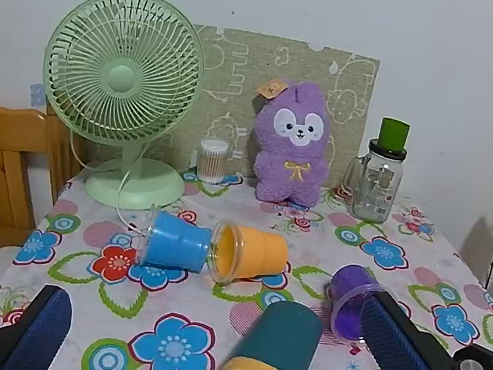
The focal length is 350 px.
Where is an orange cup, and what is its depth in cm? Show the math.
Position in the image: (243, 252)
Endpoints: (244, 277), (253, 228)
Span in pixels = √((253 − 244)² + (277 − 228)²) = 50 px
Actual span ≈ 6.0 cm
Depth = focal length × actual span ÷ span in pixels = 350 × 6.0 ÷ 50 = 42.0 cm
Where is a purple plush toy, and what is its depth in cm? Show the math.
Position in the image: (293, 124)
Endpoints: (290, 198), (292, 86)
Span in pixels = √((292 − 290)² + (198 − 86)²) = 112 px
Actual span ≈ 20.7 cm
Depth = focal length × actual span ÷ span in pixels = 350 × 20.7 ÷ 112 = 64.7 cm
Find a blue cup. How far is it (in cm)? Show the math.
Position in the image: (174, 244)
Endpoints: (143, 234), (208, 253)
Span in pixels = √((208 − 143)² + (253 − 234)²) = 68 px
Actual span ≈ 7.9 cm
Depth = focal length × actual span ÷ span in pixels = 350 × 7.9 ÷ 68 = 40.7 cm
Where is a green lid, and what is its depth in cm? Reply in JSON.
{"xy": [395, 132], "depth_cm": 53.9}
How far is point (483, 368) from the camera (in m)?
0.06
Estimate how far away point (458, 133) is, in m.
0.68
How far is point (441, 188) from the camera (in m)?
0.74
